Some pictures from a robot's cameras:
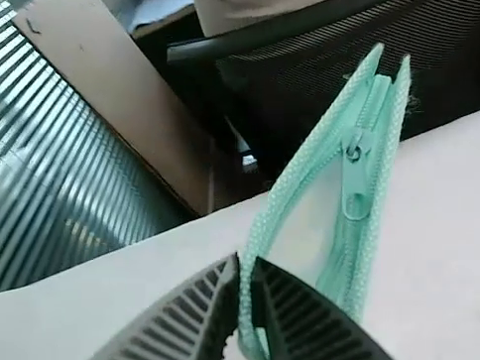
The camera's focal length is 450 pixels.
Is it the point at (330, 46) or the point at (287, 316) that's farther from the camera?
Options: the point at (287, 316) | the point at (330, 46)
the point at (330, 46)

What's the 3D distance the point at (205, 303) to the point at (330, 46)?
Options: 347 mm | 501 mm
501 mm

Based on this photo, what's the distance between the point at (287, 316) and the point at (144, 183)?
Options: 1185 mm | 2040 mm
1185 mm

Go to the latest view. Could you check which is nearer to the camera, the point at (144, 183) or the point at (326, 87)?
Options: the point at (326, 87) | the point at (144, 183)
the point at (326, 87)

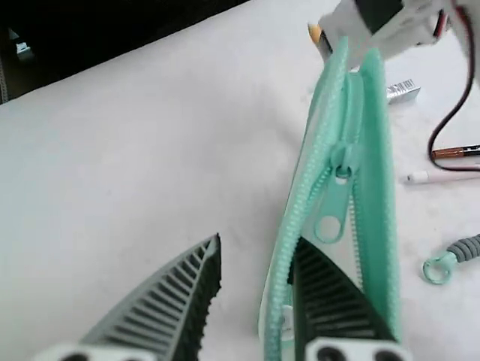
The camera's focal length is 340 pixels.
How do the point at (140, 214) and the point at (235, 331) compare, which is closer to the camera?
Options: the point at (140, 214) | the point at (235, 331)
the point at (235, 331)

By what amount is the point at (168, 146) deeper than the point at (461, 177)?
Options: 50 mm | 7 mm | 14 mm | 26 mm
50 mm

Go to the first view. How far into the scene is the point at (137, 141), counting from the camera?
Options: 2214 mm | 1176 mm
1176 mm

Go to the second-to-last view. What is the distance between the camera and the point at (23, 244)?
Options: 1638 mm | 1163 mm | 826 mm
826 mm

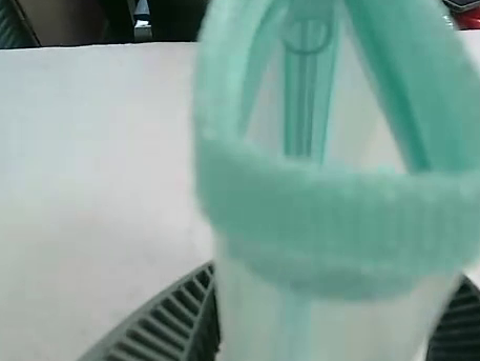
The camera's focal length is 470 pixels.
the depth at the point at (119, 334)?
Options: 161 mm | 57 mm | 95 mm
95 mm

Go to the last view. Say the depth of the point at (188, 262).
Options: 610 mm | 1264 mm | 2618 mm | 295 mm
295 mm

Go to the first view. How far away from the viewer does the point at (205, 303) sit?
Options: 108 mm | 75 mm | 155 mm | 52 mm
108 mm

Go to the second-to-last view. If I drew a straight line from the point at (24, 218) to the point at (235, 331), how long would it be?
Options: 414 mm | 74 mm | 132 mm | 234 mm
234 mm

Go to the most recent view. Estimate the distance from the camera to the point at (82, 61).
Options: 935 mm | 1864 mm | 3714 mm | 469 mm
469 mm

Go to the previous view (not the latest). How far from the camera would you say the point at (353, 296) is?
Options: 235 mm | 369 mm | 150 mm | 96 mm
96 mm

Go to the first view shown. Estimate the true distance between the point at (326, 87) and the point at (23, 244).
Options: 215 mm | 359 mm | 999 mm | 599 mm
599 mm

